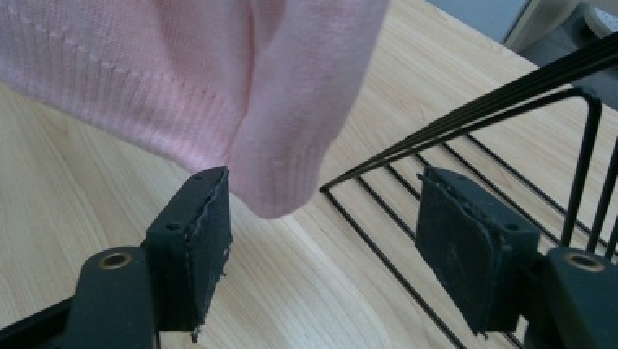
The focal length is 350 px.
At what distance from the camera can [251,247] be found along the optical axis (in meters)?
0.260

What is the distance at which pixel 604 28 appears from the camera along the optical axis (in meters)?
1.454

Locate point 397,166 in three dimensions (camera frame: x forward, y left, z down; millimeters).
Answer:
(316, -78, -7)

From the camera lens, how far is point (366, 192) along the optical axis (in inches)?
11.74

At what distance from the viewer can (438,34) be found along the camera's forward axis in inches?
17.61

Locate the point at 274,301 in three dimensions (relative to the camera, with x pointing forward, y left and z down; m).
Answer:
(0.239, 0.024, 0.086)

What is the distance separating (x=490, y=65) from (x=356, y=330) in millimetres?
347

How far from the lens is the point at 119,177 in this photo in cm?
28.3

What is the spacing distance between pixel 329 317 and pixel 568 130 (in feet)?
1.028

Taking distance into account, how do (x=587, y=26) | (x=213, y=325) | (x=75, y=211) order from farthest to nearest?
1. (x=587, y=26)
2. (x=75, y=211)
3. (x=213, y=325)

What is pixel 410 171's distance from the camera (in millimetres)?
315

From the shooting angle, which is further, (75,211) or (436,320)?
(75,211)

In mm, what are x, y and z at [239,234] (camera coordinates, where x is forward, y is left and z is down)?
(265, 52, 45)

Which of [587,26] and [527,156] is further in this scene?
[587,26]

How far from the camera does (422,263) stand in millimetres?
266

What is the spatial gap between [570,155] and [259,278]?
31.5cm

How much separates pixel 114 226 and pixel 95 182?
47mm

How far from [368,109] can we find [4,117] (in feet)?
1.118

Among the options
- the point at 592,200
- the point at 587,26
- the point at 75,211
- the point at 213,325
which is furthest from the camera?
the point at 587,26

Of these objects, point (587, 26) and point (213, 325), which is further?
point (587, 26)

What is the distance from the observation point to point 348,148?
324 millimetres

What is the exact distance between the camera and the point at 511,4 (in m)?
1.245

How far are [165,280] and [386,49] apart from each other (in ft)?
1.347
